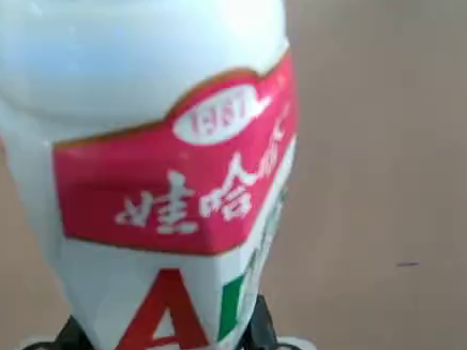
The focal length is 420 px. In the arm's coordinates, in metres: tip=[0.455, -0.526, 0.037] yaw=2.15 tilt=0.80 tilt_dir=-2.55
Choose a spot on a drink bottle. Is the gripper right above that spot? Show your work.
Drink bottle: at (165, 162)
Going straight down, the gripper lands at: (182, 346)
Offset right in the picture ≈ 0.006 m, after correcting for the viewing angle (in raw pixels, the point is left of the landing spot)
Offset up in the picture ≈ -0.020 m, after correcting for the viewing angle (in raw pixels, the point is above the landing spot)
Picture right, in the arm's axes = (cos(yaw), sin(yaw)) = (cos(2.15), sin(2.15)) = (-0.547, 0.837)
Picture up, in the arm's axes = (-sin(yaw), cos(yaw)) = (-0.837, -0.547)
Move = offset right × picture right + offset up × picture up = 0.006 × (-0.547, 0.837) + (-0.020) × (-0.837, -0.547) = (0.013, 0.016) m
Goal = tip + move = (0.455, -0.526) + (0.013, 0.016) = (0.468, -0.510) m
Distance to move = √(0.013² + 0.016²) = 0.021 m
Lined up (within 0.02 m)? 0.021 ≥ 0.02, so no
